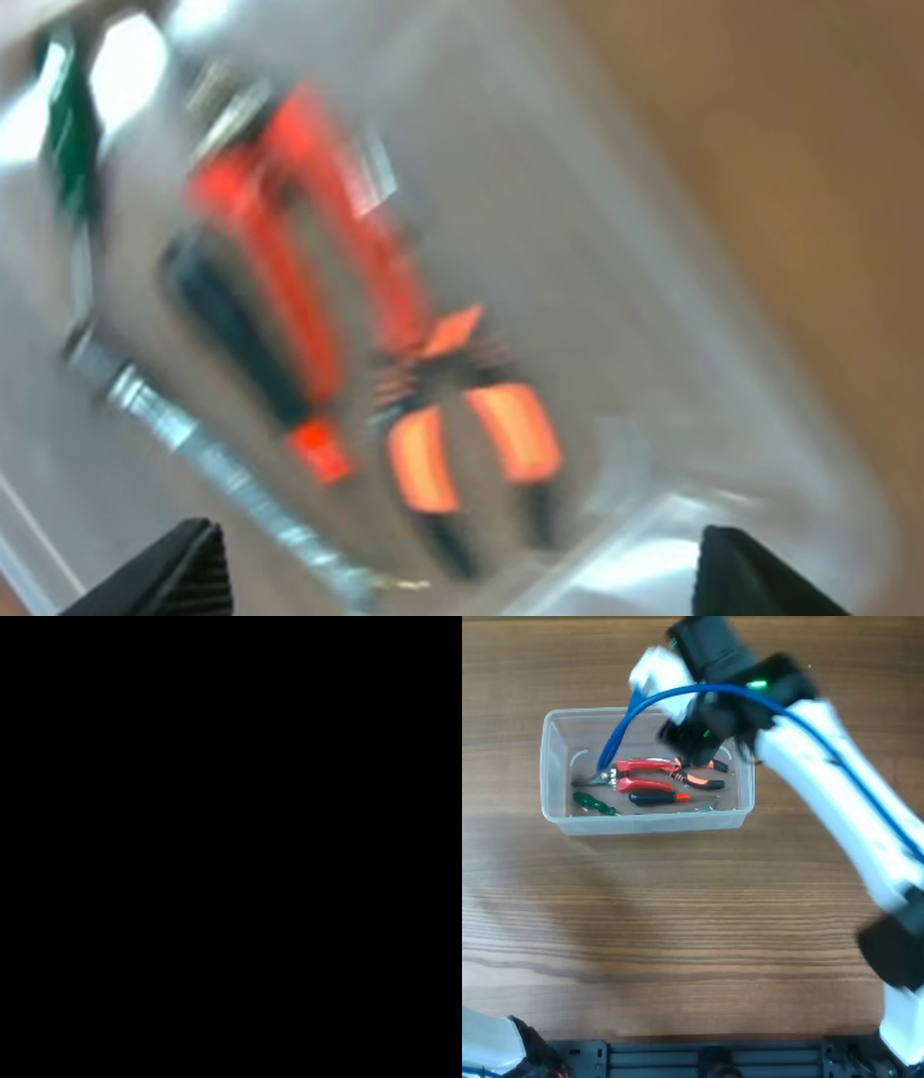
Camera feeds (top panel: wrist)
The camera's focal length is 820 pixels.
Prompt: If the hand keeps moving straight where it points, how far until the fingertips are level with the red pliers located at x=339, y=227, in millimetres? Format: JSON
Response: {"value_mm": 221}

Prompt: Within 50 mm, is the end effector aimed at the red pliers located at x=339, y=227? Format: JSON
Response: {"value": false}

